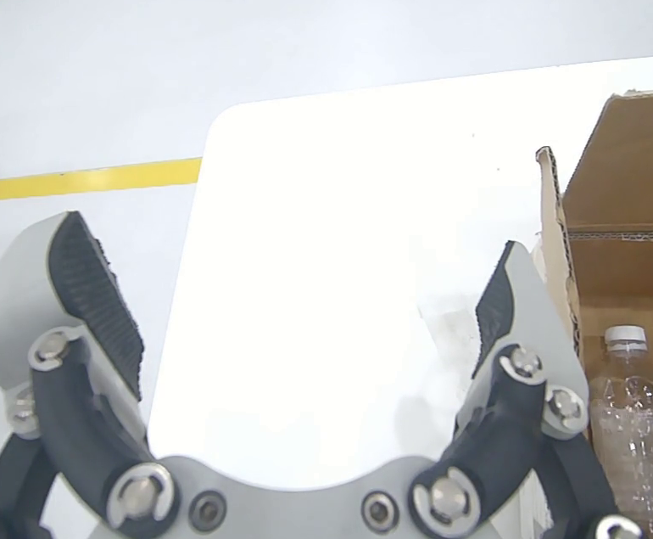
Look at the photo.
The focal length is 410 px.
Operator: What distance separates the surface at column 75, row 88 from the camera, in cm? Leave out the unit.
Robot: 160
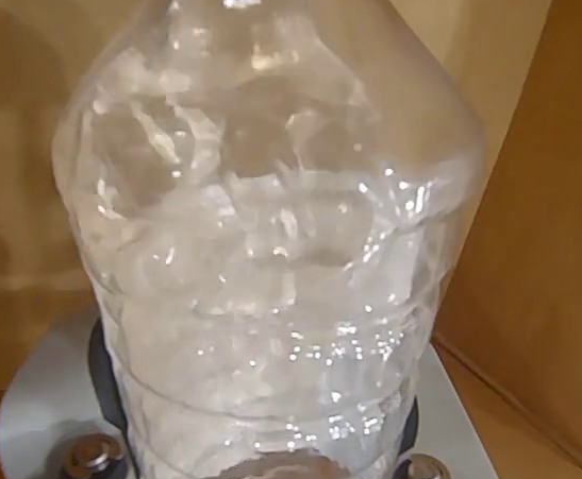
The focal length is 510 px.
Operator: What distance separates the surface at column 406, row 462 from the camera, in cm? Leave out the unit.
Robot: 8
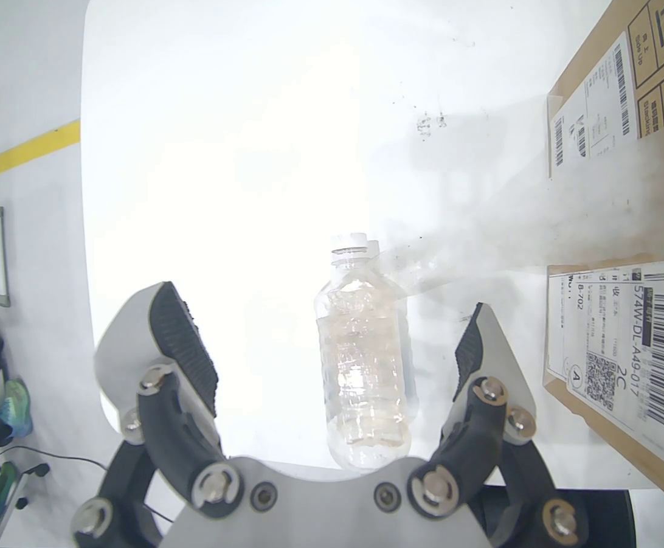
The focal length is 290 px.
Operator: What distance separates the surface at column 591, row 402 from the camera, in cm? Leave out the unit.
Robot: 16
